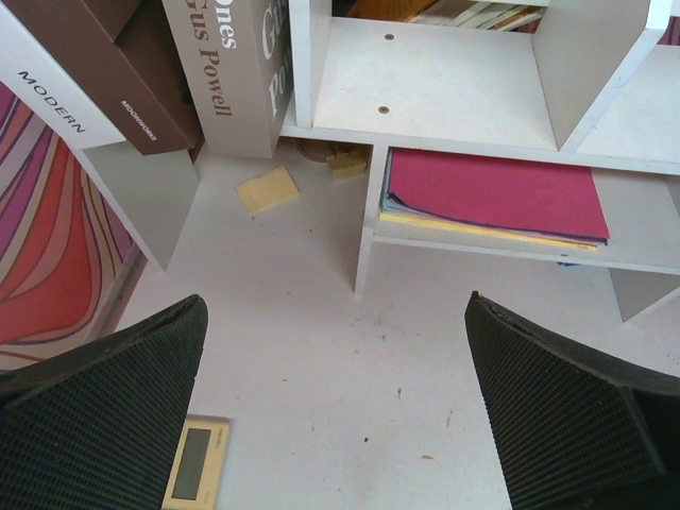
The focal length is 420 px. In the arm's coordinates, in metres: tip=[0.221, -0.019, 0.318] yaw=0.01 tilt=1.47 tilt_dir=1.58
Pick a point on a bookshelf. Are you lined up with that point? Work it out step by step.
Bookshelf: pixel (579, 92)
Spot straight below the gripper: (329, 449)
Gap right in the picture ≈ 0.160 m
Gap up in the picture ≈ 0.168 m
Picture right, in the arm's axes = (cos(yaw), sin(yaw)) = (cos(0.01), sin(0.01)) = (1.000, 0.010)
Picture up, in the arm's axes = (-sin(yaw), cos(yaw)) = (-0.010, 1.000)
Move = gap right * picture right + gap up * picture up = 0.160 * (1.000, 0.010) + 0.168 * (-0.010, 1.000) = (0.158, 0.170) m
Target = tip + move = (0.221, -0.019) + (0.158, 0.170) = (0.379, 0.151) m
Distance to move = sqrt(0.158^2 + 0.170^2) = 0.232 m
Lined up (within 0.02 m)? 0.232 >= 0.02, so no
